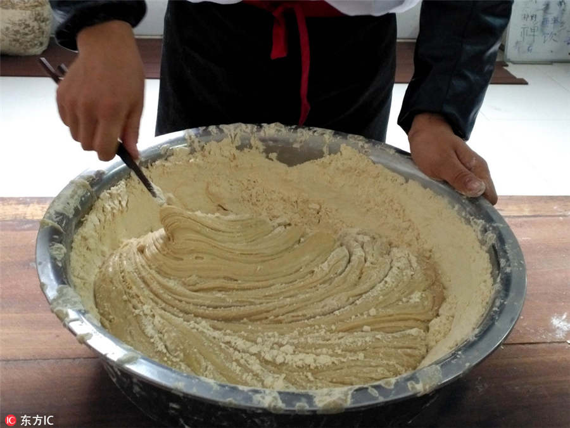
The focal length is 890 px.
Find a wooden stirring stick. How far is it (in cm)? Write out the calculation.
Location: (120, 147)
Edges: (42, 57), (163, 204)
Apparent size = sqrt((163 - 42)^2 + (204 - 57)^2) = 190 px
True size ≈ 22.8 cm
Distance from the camera = focal length * true size / apparent size = 890 * 22.8 / 190 = 106.8 cm
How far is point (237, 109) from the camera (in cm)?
129.4
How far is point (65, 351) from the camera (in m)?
1.03
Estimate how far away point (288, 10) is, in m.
1.19
